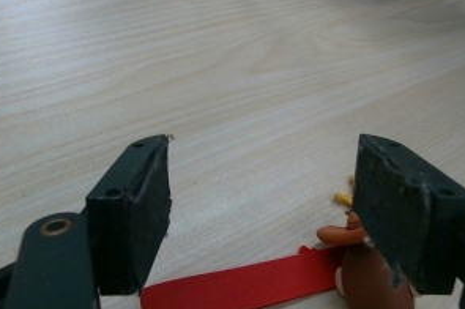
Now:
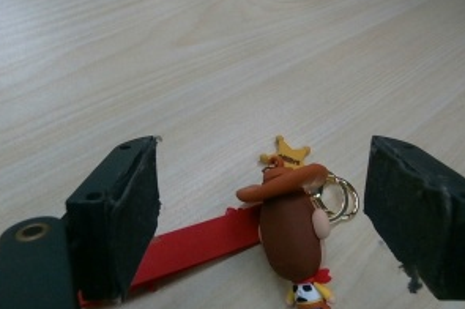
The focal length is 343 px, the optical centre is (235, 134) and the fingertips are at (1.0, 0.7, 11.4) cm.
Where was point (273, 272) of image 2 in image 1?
out of view
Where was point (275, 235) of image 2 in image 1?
[360, 285]
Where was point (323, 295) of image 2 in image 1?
out of view
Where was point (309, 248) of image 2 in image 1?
[402, 305]
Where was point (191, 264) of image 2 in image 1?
[262, 304]
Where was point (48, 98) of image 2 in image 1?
[123, 111]
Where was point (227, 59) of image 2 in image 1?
[300, 90]
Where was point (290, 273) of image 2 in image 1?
out of view
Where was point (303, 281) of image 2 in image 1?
out of view
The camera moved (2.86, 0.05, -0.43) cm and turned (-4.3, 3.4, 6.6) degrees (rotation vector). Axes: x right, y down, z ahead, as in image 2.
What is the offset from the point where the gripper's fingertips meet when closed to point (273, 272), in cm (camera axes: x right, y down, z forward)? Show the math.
Same point in image 1: out of view, so can't triangulate
Estimated depth ≈ 14.9 cm
Right of the camera = (x − centre x) × depth / focal length = (273 − 235) × 14.9 / 343 = 1.7 cm
Down from the camera = (y − centre y) × depth / focal length = (272 − 134) × 14.9 / 343 = 6.0 cm
From the fingertips = (right, down, depth) − fingertips = (1.7, 6.0, 14.9) − (1.0, 0.7, 11.4) = (0.7, 5.3, 3.5) cm
Would closing now pinch that exact spot? no
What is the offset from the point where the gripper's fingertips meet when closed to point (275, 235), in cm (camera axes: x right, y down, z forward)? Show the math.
Same point in image 1: (360, 285)
Lens distortion: small
With the camera's turn undone = (360, 285) rotated by (4.3, -3.4, -6.6) degrees = (349, 239)
Disparity in x = 349 − 275 = 74 px
Pixels from centre = 349 − 235 = 114 px
Depth = (focal length × move right − pixels from centre × move ahead) / disparity = (343 × 2.86 − 114 × (-0.43)) / 74 = (980.98 − (-49.02)) / 74 = 1030 / 74 = 13.9 cm
Right of the camera = (x − centre x) × depth / focal length = (275 − 235) × 13.9 / 343 = 1.6 cm
Down from the camera = (y − centre y) × depth / focal length = (235 − 134) × 13.9 / 343 = 4.1 cm
From the fingertips = (right, down, depth) − fingertips = (1.6, 4.1, 13.9) − (1.0, 0.7, 11.4) = (0.6, 3.4, 2.5) cm
Would closing now pinch that exact spot? no
